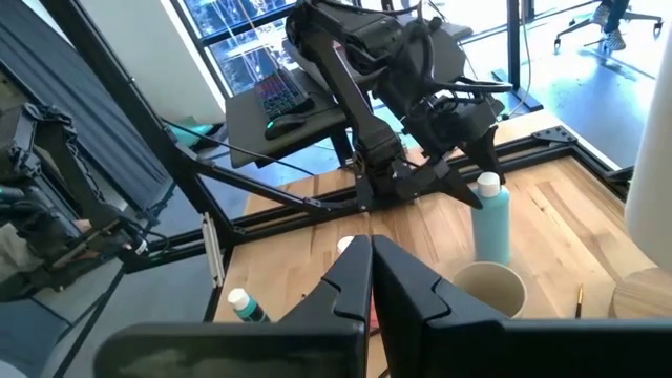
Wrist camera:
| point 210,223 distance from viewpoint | 27.8 in. |
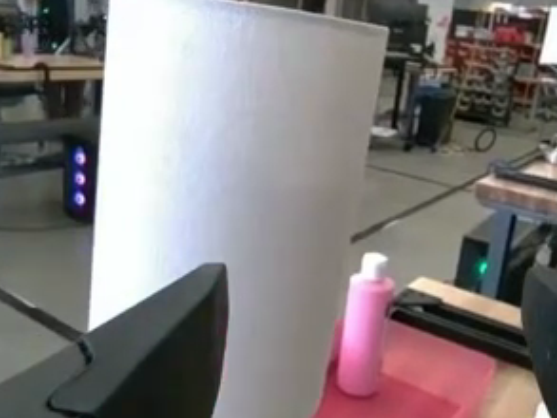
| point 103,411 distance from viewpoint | 2.5 in. |
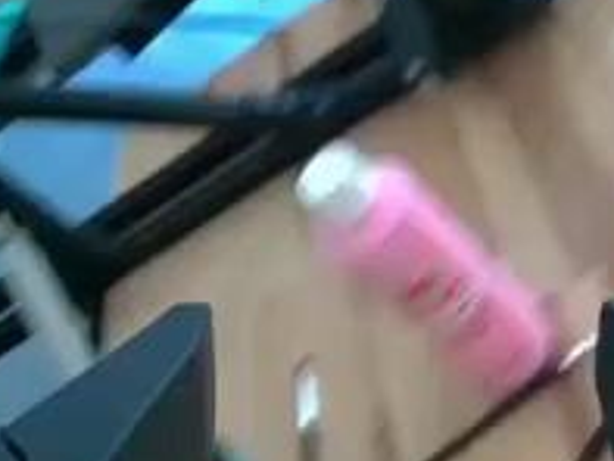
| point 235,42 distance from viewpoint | 35.6 in. |
